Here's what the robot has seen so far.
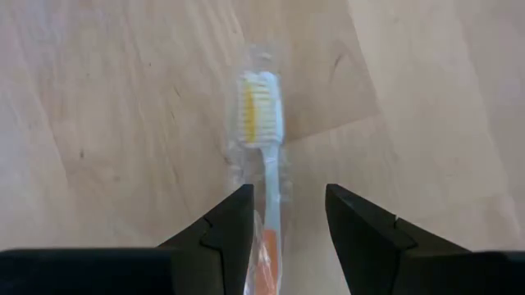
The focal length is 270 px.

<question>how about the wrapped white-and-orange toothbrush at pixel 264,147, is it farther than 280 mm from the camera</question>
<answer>nope</answer>
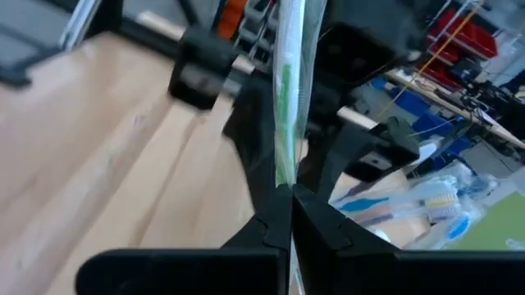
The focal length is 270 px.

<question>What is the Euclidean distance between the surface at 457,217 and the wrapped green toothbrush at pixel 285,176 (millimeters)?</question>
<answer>approximately 227 mm</answer>
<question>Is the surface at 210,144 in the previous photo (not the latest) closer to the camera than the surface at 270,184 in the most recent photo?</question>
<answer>yep</answer>
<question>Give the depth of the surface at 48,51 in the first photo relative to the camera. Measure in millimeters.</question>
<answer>approximately 117 mm</answer>
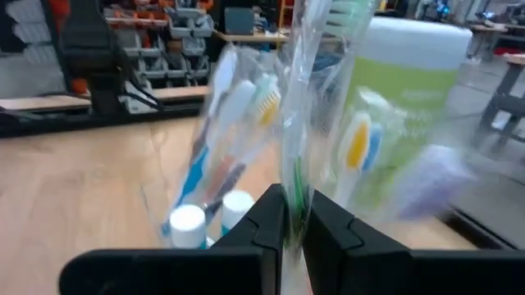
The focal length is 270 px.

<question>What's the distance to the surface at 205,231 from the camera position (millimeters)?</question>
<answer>approximately 177 mm</answer>
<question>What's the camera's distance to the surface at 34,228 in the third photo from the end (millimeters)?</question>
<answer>approximately 118 mm</answer>
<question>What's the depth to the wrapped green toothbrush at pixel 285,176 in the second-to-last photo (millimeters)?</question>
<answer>approximately 107 mm</answer>
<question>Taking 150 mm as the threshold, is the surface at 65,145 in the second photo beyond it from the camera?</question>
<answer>yep</answer>
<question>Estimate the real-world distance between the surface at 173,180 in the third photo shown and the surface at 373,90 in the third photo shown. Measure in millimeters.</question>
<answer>approximately 266 mm</answer>
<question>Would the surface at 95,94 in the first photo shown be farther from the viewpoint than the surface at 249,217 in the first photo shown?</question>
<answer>yep</answer>
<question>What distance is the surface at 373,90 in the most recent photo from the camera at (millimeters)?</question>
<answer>approximately 249 mm</answer>
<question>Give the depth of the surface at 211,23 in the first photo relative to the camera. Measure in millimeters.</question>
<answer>approximately 118 mm</answer>
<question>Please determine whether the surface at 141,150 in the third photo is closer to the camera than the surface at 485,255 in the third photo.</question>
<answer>nope</answer>
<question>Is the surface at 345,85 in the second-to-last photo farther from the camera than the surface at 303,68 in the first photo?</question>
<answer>yep</answer>
